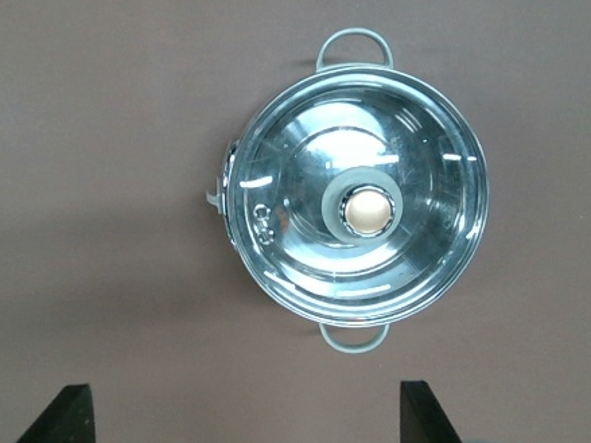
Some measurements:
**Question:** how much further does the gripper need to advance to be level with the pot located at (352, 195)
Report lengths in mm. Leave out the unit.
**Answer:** 283

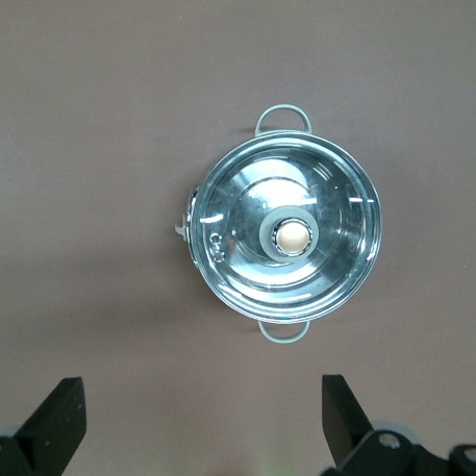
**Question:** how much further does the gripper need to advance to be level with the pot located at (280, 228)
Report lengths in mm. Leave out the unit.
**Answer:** 308

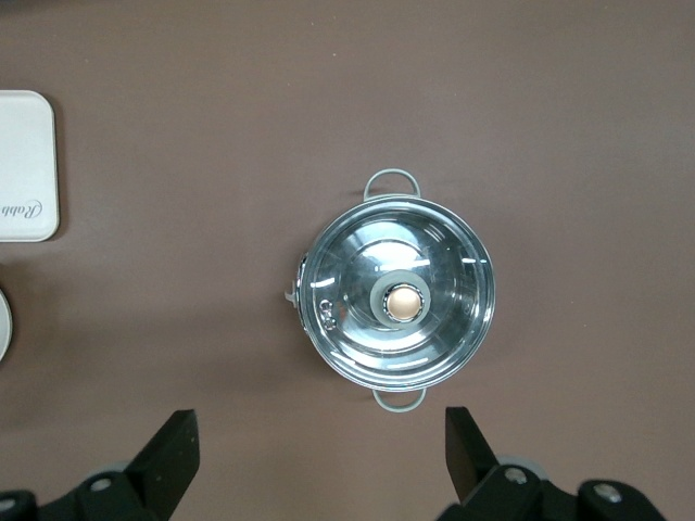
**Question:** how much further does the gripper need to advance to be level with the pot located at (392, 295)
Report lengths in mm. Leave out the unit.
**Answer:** 318

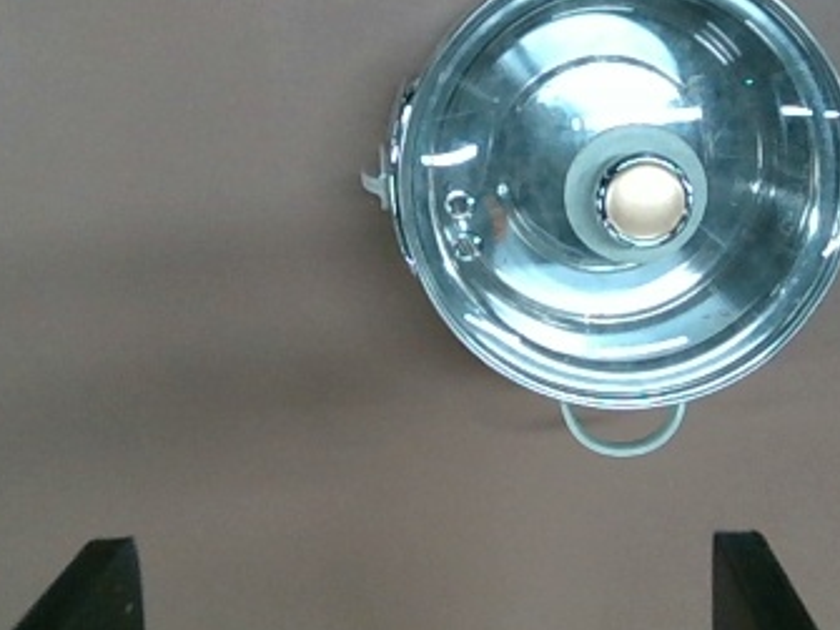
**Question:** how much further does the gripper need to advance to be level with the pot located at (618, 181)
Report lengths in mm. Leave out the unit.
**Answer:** 307

